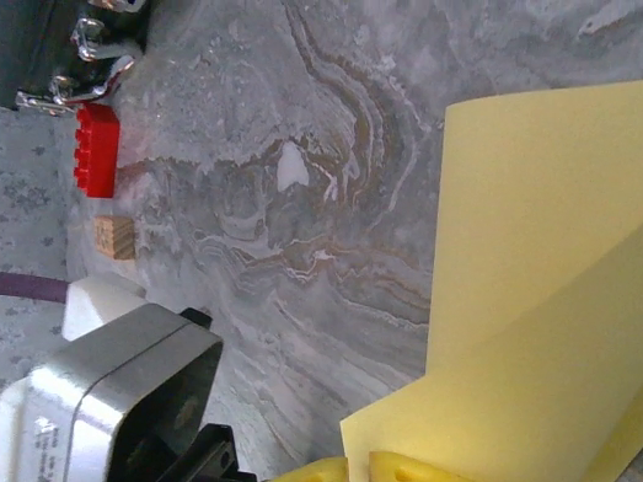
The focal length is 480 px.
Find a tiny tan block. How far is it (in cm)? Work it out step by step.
Pixel: (113, 230)
Edge pixels: (114, 217), (114, 258)
Apparent size = 258 − 217 = 41 px
Actual size ≈ 3.0 cm
Depth = focal length × actual size ÷ apparent size = 480 × 3.0 ÷ 41 = 35.1 cm
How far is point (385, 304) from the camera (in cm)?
14.5
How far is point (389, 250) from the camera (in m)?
0.14
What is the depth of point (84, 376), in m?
0.10
